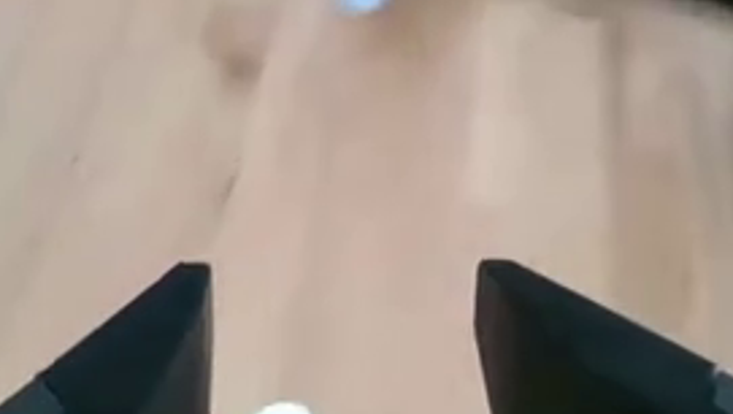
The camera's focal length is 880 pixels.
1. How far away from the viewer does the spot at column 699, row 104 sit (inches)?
26.0 inches.
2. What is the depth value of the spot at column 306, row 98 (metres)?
Around 0.561 metres.
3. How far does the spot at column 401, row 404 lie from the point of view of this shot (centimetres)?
About 47.8 centimetres.
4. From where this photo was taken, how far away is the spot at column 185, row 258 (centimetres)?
Maybe 48.2 centimetres.
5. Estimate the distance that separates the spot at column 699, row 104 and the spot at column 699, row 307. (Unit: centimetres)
I'd say 16.8 centimetres.
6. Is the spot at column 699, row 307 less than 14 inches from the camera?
No.
